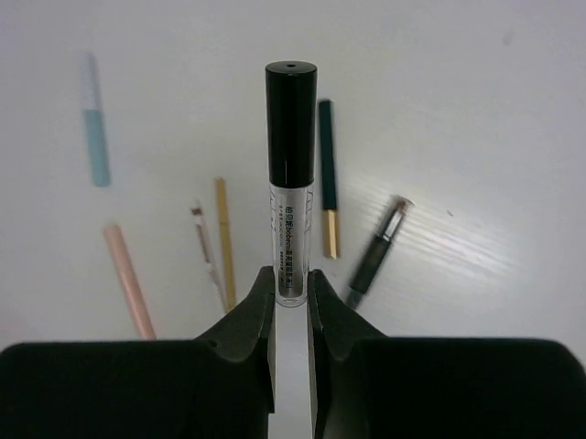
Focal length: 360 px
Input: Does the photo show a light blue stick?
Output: yes
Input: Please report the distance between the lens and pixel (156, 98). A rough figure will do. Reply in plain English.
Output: It's about 0.33 m away.
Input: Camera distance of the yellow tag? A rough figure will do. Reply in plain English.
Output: I can't tell, because I don't see any yellow tag.
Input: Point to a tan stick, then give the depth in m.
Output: (223, 239), 0.32 m
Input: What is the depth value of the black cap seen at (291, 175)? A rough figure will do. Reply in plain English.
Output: The black cap seen at (291, 175) sits about 0.10 m away.
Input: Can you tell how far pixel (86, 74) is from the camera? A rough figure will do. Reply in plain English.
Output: Roughly 0.33 m.
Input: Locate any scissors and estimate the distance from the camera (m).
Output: I don't see the scissors anywhere in the frame.
